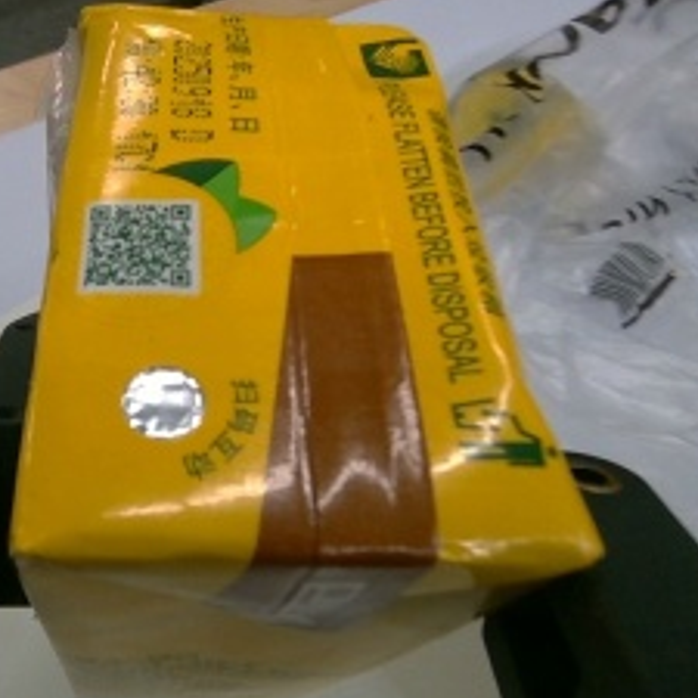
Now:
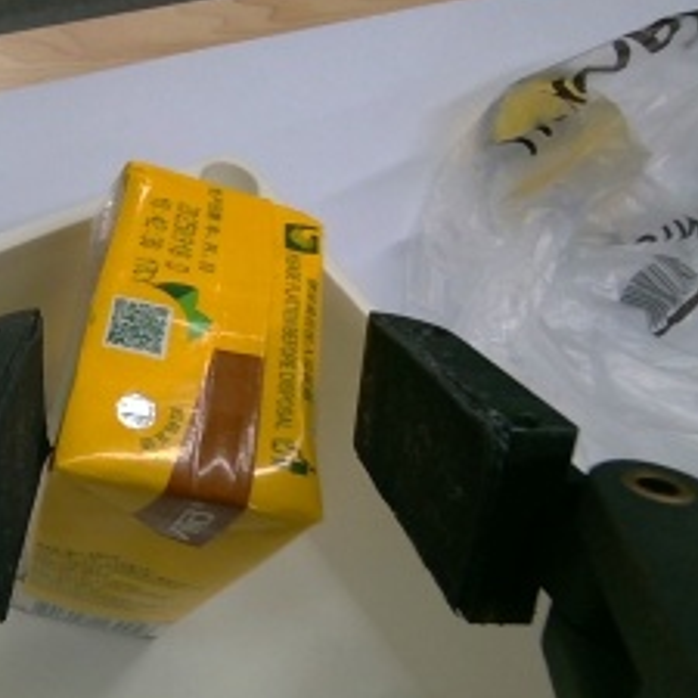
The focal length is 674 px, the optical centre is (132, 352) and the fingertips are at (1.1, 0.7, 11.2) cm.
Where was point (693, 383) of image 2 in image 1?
[662, 378]
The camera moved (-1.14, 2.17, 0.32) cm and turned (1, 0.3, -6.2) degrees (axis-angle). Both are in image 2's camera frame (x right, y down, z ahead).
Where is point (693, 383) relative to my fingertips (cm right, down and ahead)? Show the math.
Match in image 1: (662, 378)
Lens distortion: small
Without the rotation = (662, 378) rotated by (-1, -0.3, 6.2) degrees = (651, 446)
Shift in y = 446 - 383 = 63 px
Pixels from centre = 446 - 352 = 94 px
Depth = (focal length * move down - pixels from centre * move ahead) / shift = (674 * 2.17 - 94 * 0.32) / 63 = (1462.58 - 30.08) / 63 = 1432.5 / 63 = 22.7 cm
Right of the camera: about 19.1 cm
Down from the camera: about 1.1 cm
From the fingertips = (right, down, depth) - fingertips = (19.1, 1.1, 22.7) - (1.1, 0.7, 11.2) = (18.0, 0.4, 11.5) cm
If I closed now, would that point be between the fingertips? no
